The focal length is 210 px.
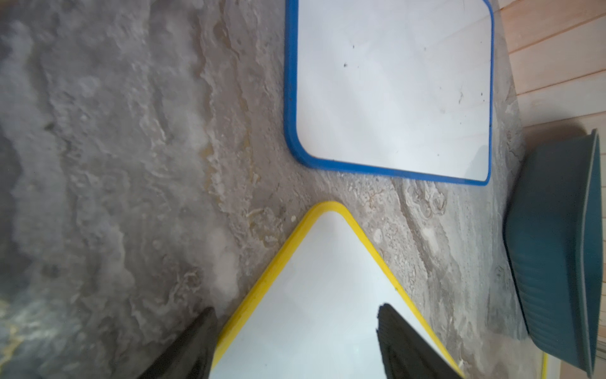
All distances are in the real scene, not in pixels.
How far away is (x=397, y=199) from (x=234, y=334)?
14.2 cm

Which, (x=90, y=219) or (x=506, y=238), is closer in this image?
(x=90, y=219)

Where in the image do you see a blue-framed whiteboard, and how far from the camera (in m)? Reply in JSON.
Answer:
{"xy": [394, 88], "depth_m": 0.161}

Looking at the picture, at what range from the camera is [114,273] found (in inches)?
3.08

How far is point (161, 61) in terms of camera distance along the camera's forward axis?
0.086 meters

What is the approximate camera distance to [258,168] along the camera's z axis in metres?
0.107

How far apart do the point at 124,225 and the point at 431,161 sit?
22.1cm

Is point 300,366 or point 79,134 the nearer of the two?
point 79,134

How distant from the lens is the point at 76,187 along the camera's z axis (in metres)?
0.073

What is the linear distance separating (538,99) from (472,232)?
283mm

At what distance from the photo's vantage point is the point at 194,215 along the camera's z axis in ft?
0.303

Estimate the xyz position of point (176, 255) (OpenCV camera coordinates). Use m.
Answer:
(-0.051, 0.024, 0.089)

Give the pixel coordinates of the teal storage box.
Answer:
(558, 245)

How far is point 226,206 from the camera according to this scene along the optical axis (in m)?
0.099

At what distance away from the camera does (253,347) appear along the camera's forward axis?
0.106m

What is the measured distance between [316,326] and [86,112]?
14.2 centimetres

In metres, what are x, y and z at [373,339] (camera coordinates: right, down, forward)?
(0.055, 0.099, 0.154)

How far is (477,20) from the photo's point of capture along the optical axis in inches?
9.48

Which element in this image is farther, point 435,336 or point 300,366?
point 435,336
